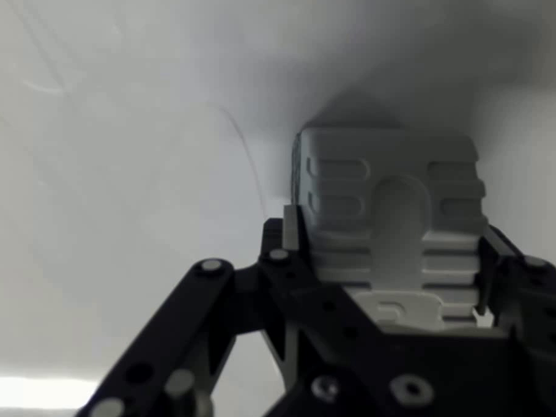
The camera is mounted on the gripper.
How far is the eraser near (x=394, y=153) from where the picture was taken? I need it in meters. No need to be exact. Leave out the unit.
0.16

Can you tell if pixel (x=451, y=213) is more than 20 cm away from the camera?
no

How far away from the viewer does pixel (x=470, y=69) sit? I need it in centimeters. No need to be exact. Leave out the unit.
17

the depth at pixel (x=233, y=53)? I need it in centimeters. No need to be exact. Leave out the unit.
17

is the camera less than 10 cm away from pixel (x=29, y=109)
no

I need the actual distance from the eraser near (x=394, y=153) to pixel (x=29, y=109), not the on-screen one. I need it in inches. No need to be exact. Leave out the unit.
6

